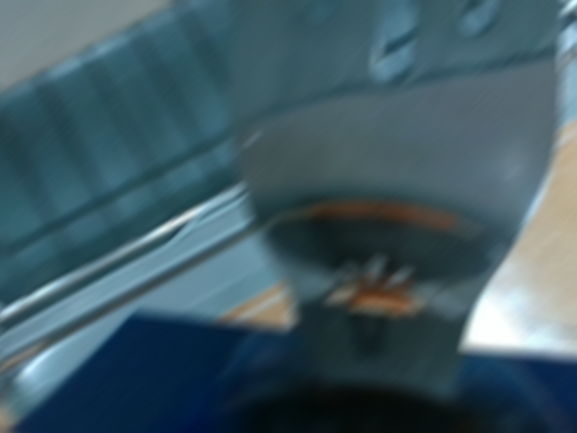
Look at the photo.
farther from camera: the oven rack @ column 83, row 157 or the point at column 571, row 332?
The point at column 571, row 332.

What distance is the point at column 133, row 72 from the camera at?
About 247mm.

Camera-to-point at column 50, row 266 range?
About 237mm.

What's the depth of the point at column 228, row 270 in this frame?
About 296mm.

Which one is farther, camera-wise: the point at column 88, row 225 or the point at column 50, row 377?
The point at column 50, row 377.

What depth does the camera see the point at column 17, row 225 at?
About 240mm.

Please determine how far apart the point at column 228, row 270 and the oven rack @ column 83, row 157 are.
About 81mm.

